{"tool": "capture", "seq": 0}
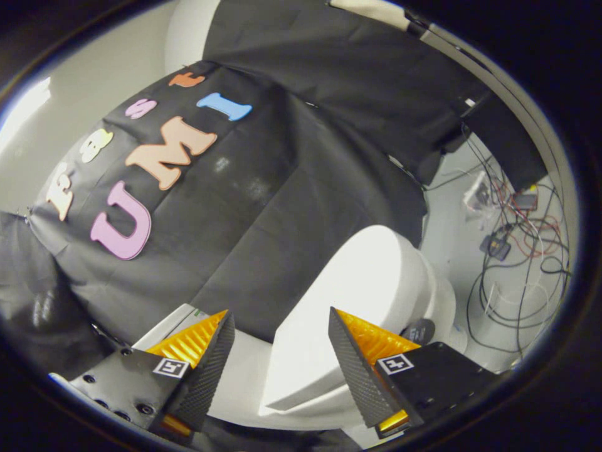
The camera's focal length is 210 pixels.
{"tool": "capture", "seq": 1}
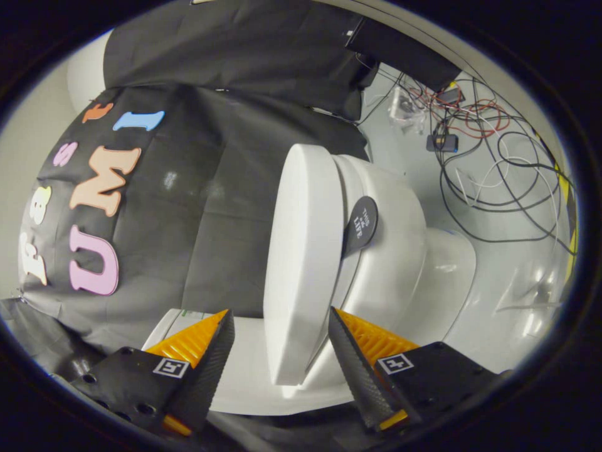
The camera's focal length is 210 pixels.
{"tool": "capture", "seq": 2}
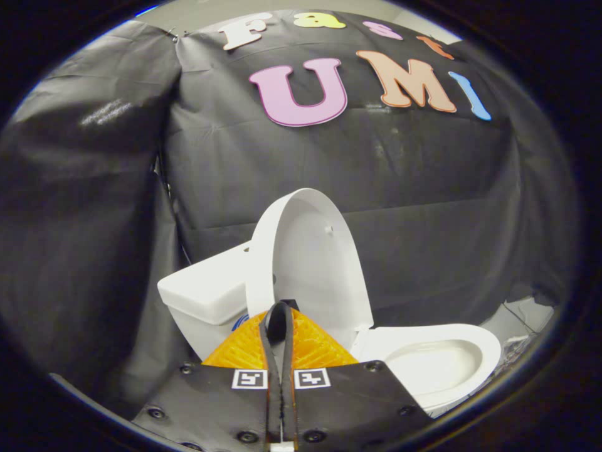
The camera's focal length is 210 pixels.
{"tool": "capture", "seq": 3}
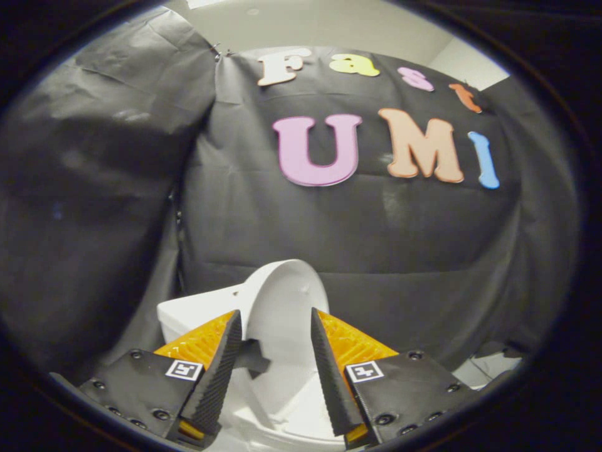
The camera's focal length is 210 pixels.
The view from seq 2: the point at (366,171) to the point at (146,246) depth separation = 136 mm.
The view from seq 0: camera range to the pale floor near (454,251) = 506 mm.
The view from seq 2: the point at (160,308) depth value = 386 mm.
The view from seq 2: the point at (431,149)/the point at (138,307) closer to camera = The point at (138,307).
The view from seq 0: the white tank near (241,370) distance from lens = 288 mm.
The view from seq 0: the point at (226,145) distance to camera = 729 mm.
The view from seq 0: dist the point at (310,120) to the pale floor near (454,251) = 870 mm.
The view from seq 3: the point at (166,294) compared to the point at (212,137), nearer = The point at (166,294).
